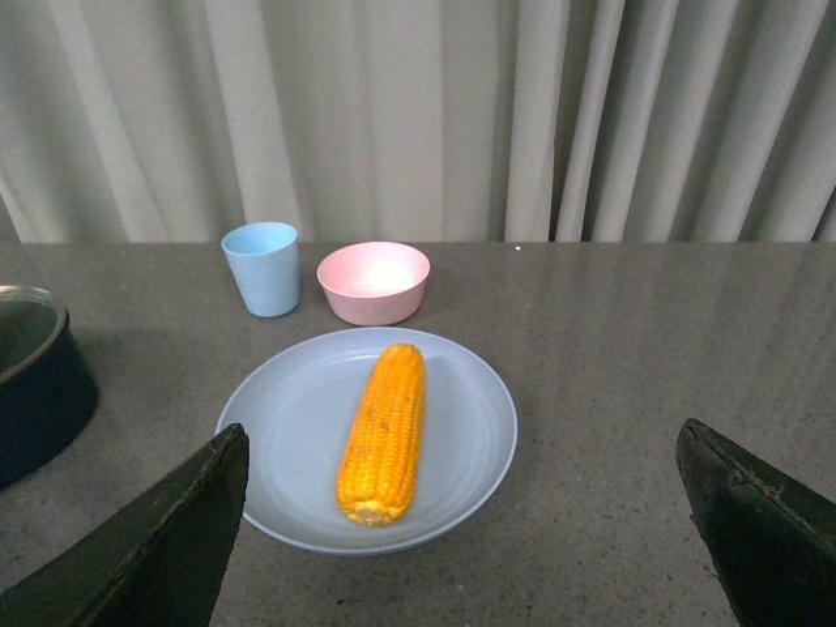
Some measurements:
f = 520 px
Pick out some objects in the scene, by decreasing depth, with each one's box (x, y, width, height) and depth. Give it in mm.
- white curtain: [0, 0, 836, 242]; 630 mm
- pink bowl: [317, 242, 113, 83]; 608 mm
- light blue cup: [221, 222, 78, 95]; 518 mm
- light blue plate: [217, 328, 300, 227]; 436 mm
- yellow corn cob: [336, 344, 90, 182]; 333 mm

